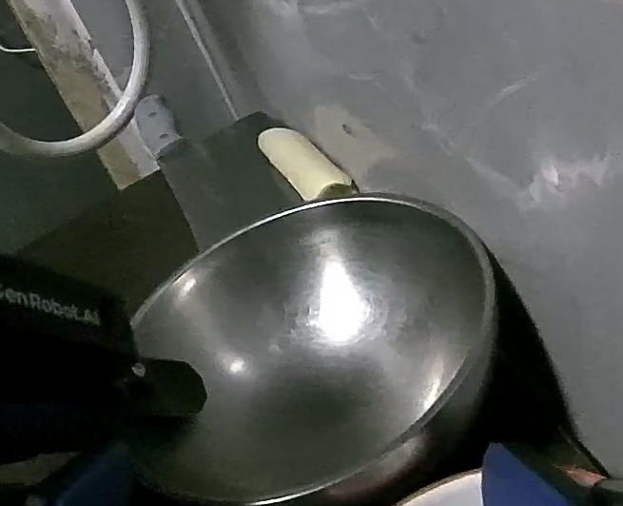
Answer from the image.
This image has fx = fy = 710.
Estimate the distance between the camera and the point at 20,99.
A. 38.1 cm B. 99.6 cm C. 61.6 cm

B

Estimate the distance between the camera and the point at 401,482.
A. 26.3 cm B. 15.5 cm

B

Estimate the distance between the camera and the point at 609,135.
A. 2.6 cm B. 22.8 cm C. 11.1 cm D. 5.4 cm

C

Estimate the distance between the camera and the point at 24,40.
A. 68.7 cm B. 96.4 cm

B

